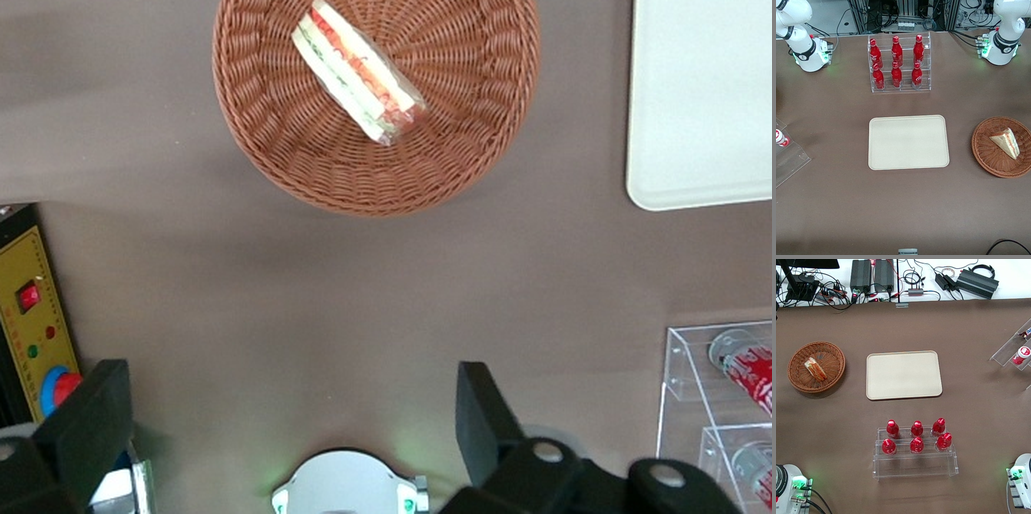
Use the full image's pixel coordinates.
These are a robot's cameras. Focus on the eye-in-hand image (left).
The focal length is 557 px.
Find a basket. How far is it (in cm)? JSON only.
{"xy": [263, 113], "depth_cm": 54.8}
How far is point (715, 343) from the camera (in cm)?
63.4
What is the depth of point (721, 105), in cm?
55.2
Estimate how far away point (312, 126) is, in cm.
56.4
